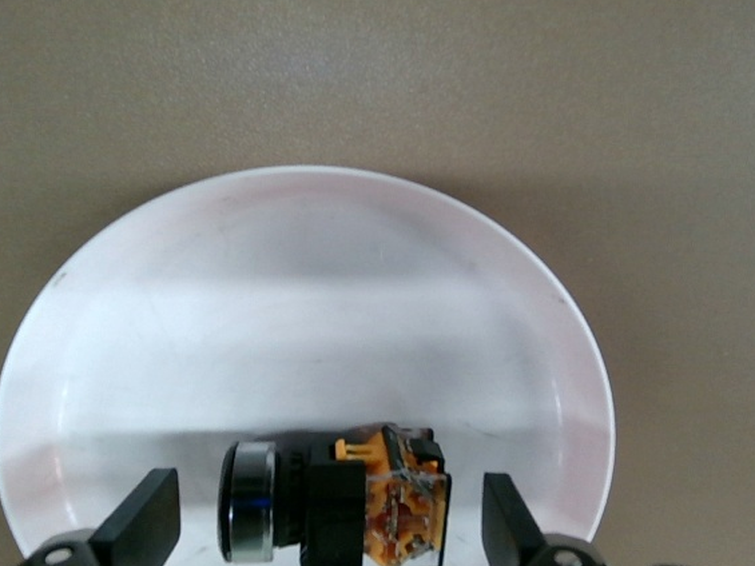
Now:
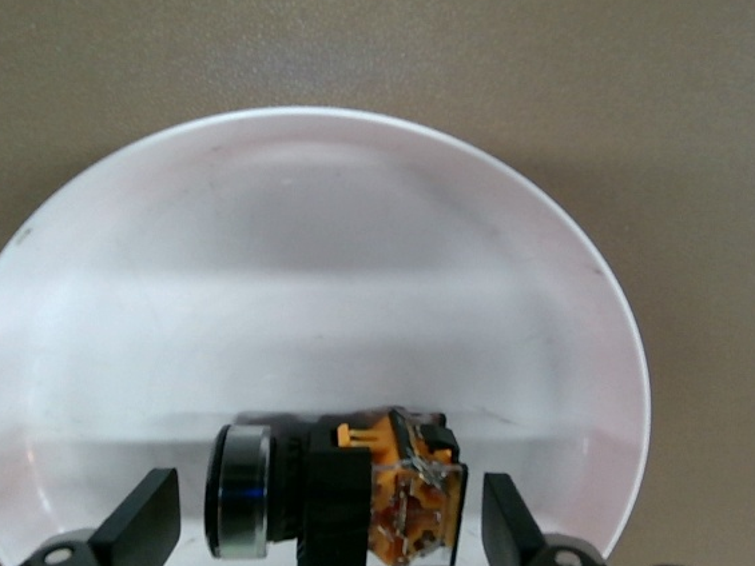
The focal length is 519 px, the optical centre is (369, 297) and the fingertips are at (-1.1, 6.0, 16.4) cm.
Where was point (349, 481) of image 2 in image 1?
[345, 490]
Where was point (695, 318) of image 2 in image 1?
[655, 339]
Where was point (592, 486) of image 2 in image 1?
[568, 488]
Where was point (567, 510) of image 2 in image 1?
[547, 511]
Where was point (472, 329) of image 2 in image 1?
[454, 352]
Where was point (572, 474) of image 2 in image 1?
[550, 478]
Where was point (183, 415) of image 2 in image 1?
[196, 433]
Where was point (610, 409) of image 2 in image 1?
[579, 420]
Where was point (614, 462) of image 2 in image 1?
[585, 465]
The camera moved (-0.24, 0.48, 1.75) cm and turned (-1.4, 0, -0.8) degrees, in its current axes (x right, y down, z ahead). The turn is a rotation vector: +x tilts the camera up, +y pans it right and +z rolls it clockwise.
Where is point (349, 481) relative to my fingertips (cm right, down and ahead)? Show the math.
In image 1: (345, 490)
Lens distortion: small
Corrected for the turn = (345, 490) rotated by (1.4, 0, 0.8) degrees = (343, 475)
Parallax in x = 343 - 349 = -6 px, too small to triangulate
Depth by eye: about 13.2 cm
Right of the camera = (x - centre x) * depth / focal length = (349 - 369) * 13.2 / 519 = -0.5 cm
Down from the camera = (y - centre y) * depth / focal length = (481 - 297) * 13.2 / 519 = 4.7 cm
From the fingertips = (right, down, depth) - fingertips = (-0.5, 4.7, 13.2) - (-1.1, 6.0, 16.4) = (0.6, -1.3, -3.2) cm
Between the fingers? maybe
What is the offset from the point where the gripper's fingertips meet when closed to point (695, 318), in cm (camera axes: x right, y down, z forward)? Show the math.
In image 1: (655, 339)
Lens distortion: small
Corrected for the turn = (655, 339) rotated by (1.4, 0, 0.8) degrees = (654, 330)
Parallax in x = 654 - 695 = -41 px
Pixels from centre = 654 - 369 = 285 px
Depth = (focal length * move right - pixels from centre * move ahead) / parallax = (519 * (-0.24) - 285 * 1.75) / (-41) = (-124.56 - 498.75) / (-41) = -623.31 / (-41) = 15.2 cm
Right of the camera: about 9.7 cm
Down from the camera: about 0.6 cm
From the fingertips = (right, down, depth) - fingertips = (9.7, 0.6, 15.2) - (-1.1, 6.0, 16.4) = (10.8, -5.4, -1.2) cm
Between the fingers? no
